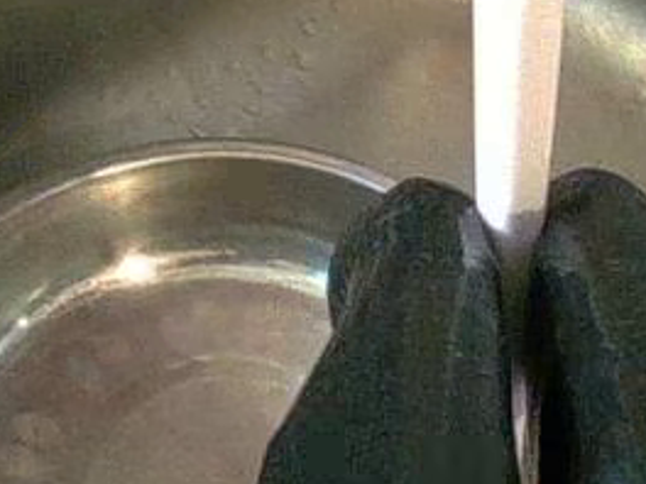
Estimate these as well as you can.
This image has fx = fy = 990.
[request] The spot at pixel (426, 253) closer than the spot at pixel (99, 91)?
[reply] Yes
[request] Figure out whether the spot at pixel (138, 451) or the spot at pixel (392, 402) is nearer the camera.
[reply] The spot at pixel (392, 402)
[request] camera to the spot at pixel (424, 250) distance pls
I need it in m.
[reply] Approx. 0.078 meters
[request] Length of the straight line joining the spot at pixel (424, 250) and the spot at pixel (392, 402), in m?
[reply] Approx. 0.017 meters
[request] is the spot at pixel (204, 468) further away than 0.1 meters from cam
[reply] Yes
